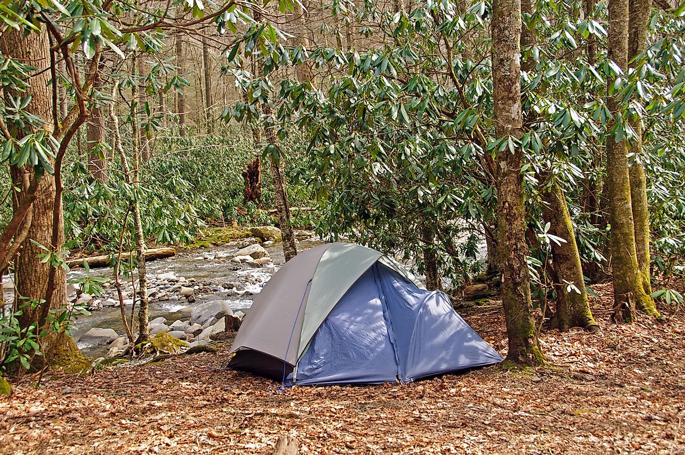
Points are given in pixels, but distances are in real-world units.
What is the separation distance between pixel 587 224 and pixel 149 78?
547 centimetres

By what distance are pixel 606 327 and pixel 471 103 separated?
9.87 ft

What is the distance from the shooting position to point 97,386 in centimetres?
487

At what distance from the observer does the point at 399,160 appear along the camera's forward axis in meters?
6.16

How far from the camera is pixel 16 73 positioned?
167 inches

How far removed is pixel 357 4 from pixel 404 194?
13.9 ft

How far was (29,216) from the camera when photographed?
4172 millimetres

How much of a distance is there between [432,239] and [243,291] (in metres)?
6.23

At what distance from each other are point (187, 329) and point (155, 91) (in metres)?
5.48

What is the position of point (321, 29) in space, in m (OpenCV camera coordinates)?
(-0.30, -2.83, 7.24)

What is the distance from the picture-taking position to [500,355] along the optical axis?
17.2 feet

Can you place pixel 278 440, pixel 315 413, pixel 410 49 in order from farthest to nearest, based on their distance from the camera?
pixel 410 49
pixel 315 413
pixel 278 440

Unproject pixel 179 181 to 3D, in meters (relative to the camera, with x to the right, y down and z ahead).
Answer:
(-2.50, -0.71, 7.75)

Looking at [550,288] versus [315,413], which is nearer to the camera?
[315,413]

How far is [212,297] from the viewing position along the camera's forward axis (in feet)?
38.9

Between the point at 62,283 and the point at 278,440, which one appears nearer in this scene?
the point at 278,440

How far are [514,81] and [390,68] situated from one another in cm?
131

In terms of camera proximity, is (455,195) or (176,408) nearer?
(176,408)

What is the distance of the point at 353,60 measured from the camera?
556 cm

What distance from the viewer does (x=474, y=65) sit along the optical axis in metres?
6.30

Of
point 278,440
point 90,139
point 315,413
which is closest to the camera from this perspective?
point 278,440

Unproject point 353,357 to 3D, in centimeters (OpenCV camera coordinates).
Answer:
(11, 133, 521)

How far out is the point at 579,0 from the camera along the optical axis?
6938 millimetres
